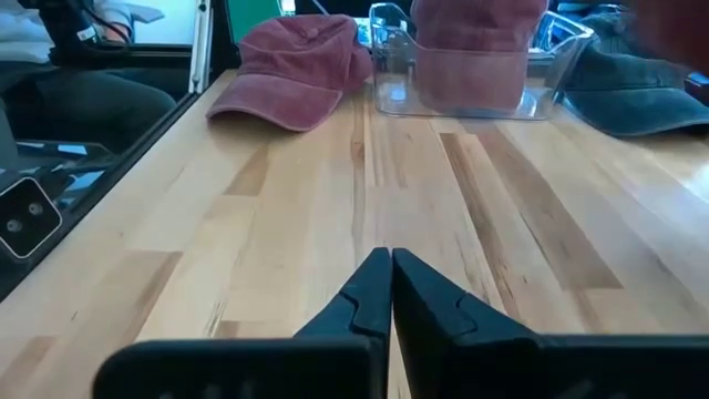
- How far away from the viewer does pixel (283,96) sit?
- 40.7 centimetres
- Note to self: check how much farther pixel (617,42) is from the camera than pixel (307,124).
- 8.5 centimetres
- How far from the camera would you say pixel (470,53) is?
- 43.3 centimetres
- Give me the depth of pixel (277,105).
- 39.8 centimetres
